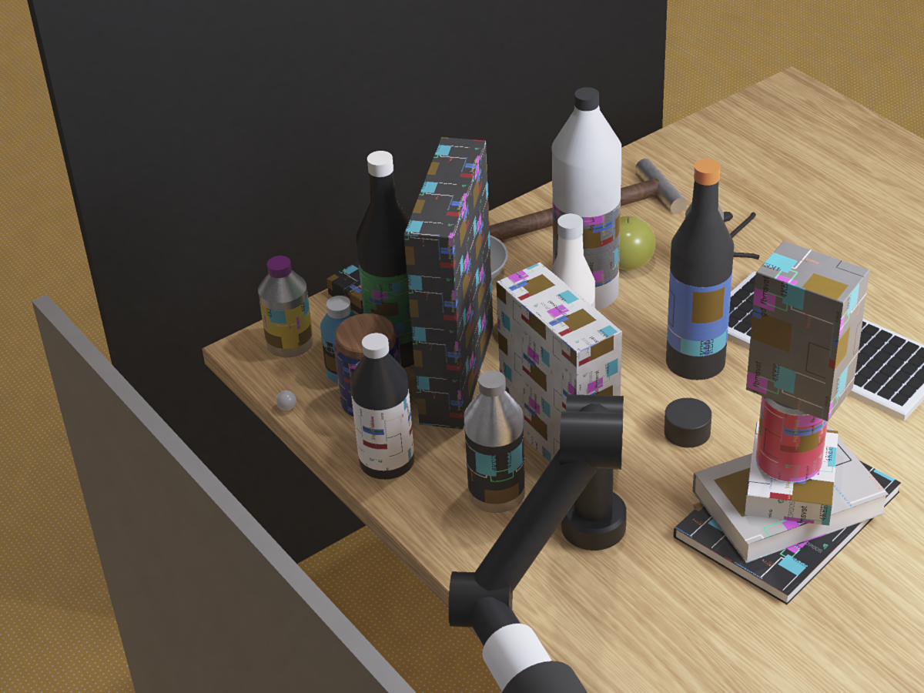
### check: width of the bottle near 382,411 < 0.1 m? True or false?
true

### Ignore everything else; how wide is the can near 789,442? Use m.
approx. 0.07 m

